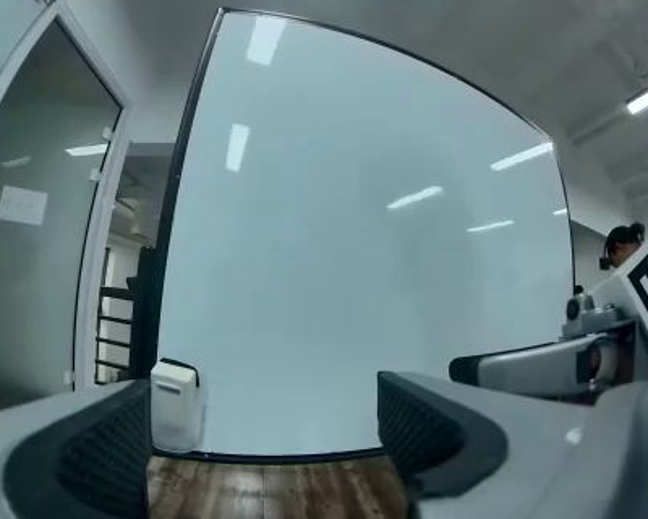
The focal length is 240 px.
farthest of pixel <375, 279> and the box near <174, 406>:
Pixel <375, 279>.
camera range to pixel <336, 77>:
43.0 cm.
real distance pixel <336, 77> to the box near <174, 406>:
61.0 cm.
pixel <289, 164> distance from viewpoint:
37.5 cm.
